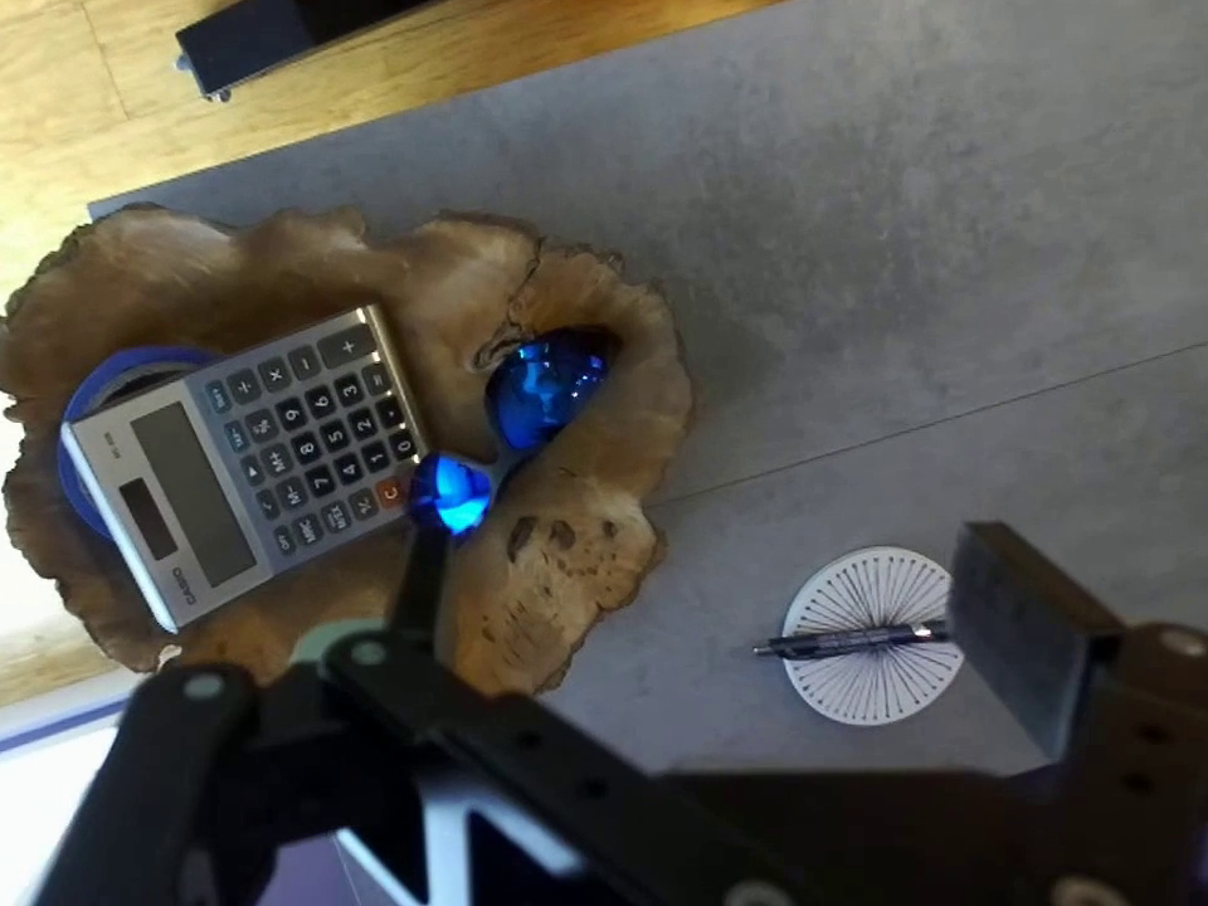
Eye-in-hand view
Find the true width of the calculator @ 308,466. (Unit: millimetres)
About 142 mm.
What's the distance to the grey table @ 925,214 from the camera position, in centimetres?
About 46.5 cm.
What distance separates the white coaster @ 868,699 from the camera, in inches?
About 20.2 in.
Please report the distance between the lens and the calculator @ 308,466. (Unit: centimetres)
About 42.9 cm.
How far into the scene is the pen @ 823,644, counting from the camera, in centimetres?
About 50.2 cm.
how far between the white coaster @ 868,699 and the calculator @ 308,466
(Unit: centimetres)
About 32.9 cm.
